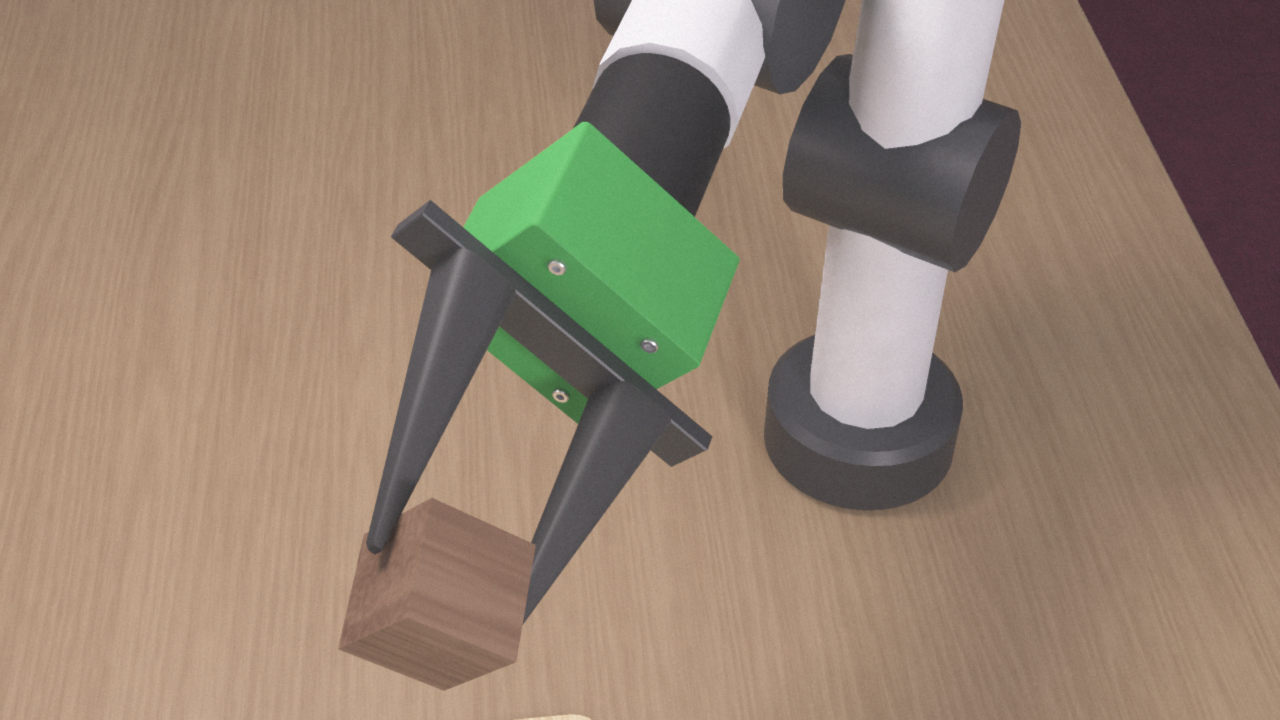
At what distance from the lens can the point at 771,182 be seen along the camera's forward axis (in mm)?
870

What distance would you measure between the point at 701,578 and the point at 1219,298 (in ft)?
0.99

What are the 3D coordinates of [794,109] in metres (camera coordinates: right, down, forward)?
(0.082, -0.133, 0.915)

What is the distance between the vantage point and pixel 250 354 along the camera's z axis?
30.43 inches

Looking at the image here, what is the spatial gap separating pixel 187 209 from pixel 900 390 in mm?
372

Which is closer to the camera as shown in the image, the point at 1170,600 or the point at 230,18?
the point at 1170,600

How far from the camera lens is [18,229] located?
0.83m

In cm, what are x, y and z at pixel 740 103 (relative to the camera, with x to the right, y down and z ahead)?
(3.1, -7.9, 53.4)

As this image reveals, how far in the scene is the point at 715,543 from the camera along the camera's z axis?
2.294 ft

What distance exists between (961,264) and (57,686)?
37.0 centimetres

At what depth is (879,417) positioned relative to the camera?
2.280 ft

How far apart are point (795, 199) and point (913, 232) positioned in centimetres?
4.7

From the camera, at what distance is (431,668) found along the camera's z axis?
0.41m

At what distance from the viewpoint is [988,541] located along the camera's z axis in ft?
2.31

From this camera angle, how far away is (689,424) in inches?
19.00

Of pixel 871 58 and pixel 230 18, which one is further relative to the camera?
pixel 230 18

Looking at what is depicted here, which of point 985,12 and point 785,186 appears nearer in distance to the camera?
point 985,12

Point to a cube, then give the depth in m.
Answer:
(439, 597), 0.398 m
